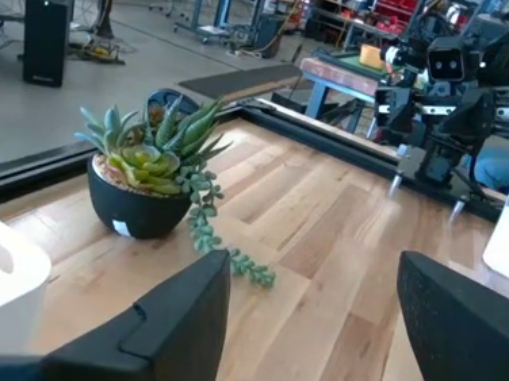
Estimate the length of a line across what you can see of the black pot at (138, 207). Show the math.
Physical size ≈ 8.5 cm
Edges: (88, 185), (176, 225)
Size in the image = √((176 - 88)² + (225 - 185)²) = 97 px
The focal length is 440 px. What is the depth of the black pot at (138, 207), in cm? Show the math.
Depth = focal length × physical size / size in the image = 440 × 8.5 / 97 = 38.6 cm
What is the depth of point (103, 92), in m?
3.487
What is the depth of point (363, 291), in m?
0.441
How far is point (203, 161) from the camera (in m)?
0.426
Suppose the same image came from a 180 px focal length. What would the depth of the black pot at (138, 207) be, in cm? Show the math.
Depth = focal length × physical size / size in the image = 180 × 8.5 / 97 = 15.8 cm
